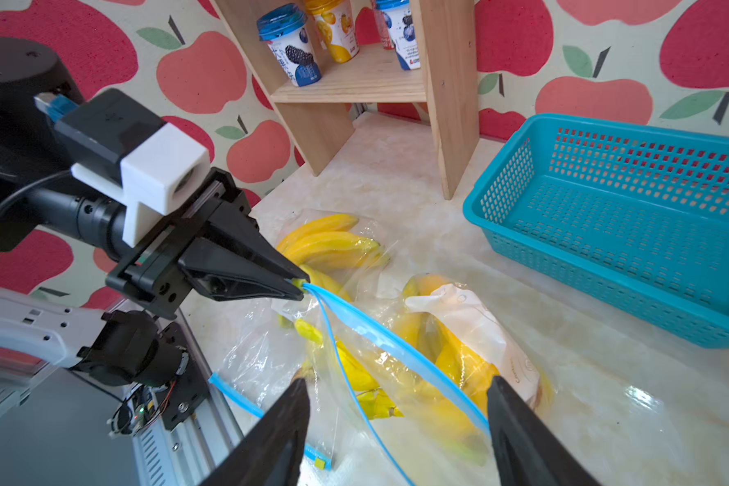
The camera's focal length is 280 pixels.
Quick one: lateral offset from the jaws to the banana at pixel (342, 221), in centimeters?
Answer: Left by 10 cm.
What's the remaining forward stroke to the banana at pixel (342, 221), in centimeters?
Answer: 41 cm.
